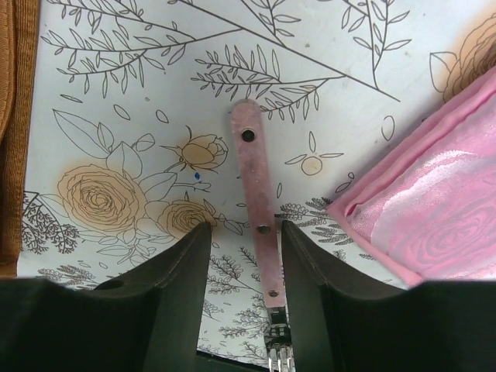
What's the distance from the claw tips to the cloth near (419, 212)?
0.076 metres
